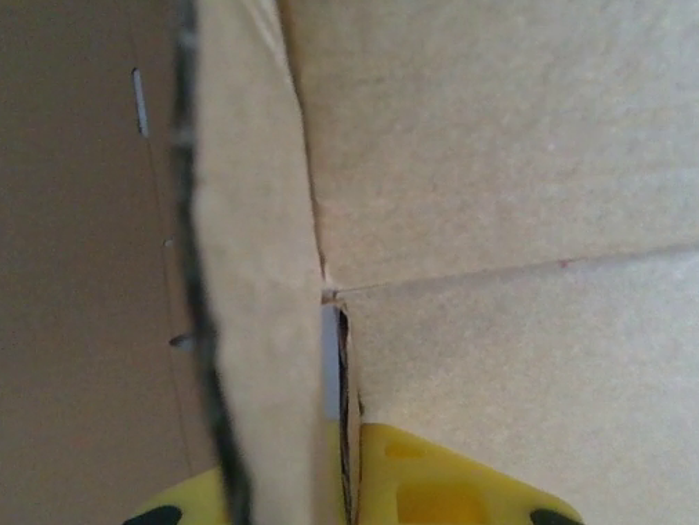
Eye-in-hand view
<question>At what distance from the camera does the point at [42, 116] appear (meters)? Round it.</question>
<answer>Approximately 0.27 m.</answer>
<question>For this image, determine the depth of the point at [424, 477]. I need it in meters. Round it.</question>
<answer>0.07 m from the camera.</answer>
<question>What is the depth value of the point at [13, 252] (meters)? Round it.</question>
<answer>Roughly 0.26 m.</answer>
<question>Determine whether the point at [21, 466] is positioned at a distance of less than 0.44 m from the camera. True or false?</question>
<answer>True.</answer>
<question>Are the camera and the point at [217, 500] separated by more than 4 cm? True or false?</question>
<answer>True.</answer>
